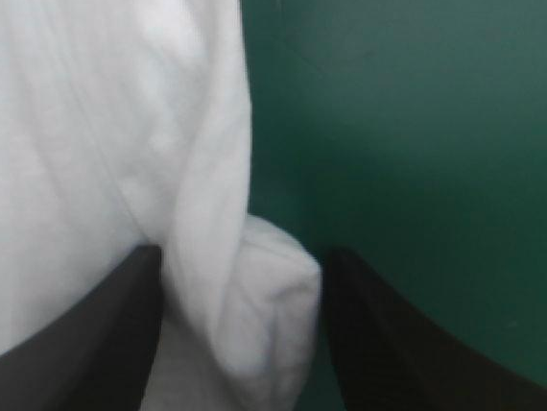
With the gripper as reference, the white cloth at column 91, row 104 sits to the left.
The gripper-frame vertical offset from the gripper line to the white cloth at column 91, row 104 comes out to 4.6 cm up.
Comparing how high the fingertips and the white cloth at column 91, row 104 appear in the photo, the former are lower.
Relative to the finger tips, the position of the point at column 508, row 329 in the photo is lower.
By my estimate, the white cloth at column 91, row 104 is 11.0 cm from the camera.
